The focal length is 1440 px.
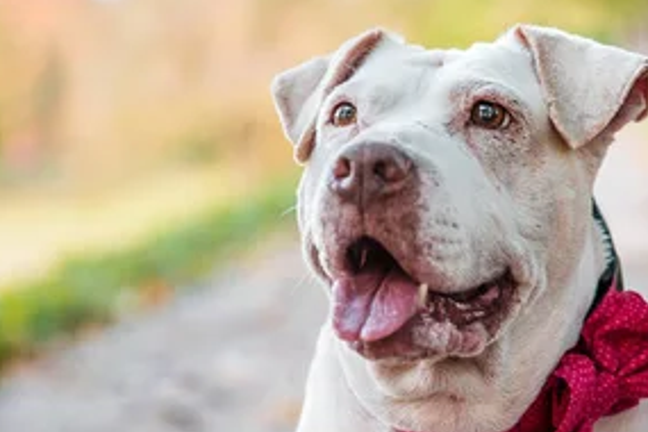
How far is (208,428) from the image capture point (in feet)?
25.6

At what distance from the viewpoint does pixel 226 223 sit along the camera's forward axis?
16912mm

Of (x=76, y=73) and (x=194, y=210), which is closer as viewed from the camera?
(x=194, y=210)

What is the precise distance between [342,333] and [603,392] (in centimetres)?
51

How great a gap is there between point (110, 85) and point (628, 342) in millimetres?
24793

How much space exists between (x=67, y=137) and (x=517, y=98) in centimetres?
2592

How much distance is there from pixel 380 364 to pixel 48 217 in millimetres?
22838

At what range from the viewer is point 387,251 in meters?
2.60

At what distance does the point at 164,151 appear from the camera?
2686 cm

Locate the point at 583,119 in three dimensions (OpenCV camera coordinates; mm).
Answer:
(494, -184, 2743)

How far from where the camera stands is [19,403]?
8.22 meters

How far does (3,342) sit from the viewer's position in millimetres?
9398

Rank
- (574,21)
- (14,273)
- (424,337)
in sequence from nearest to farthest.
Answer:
(424,337) → (14,273) → (574,21)

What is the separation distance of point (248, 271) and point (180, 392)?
5.38m

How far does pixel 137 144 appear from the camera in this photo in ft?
87.6

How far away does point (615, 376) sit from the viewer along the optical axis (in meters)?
2.67

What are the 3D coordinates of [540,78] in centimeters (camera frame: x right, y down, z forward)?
(42, -27, 282)

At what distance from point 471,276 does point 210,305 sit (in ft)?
31.2

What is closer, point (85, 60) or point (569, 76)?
point (569, 76)

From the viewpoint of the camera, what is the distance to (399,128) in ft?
8.65

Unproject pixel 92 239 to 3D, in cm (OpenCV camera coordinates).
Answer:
(-277, 29, 1723)

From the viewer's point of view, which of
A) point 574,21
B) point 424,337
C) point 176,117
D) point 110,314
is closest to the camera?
point 424,337
